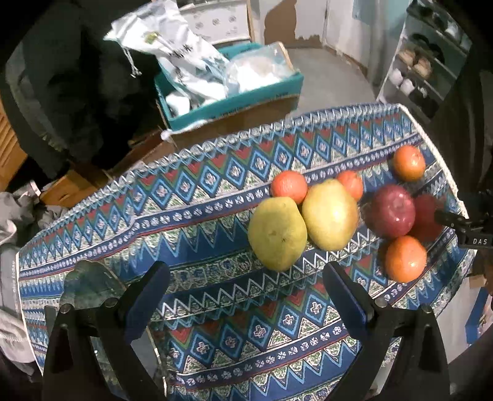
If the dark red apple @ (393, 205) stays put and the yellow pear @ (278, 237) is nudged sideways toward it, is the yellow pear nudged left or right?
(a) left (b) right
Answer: b
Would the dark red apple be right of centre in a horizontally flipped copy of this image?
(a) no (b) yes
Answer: a
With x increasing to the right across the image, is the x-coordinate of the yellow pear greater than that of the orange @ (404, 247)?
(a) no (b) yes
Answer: a
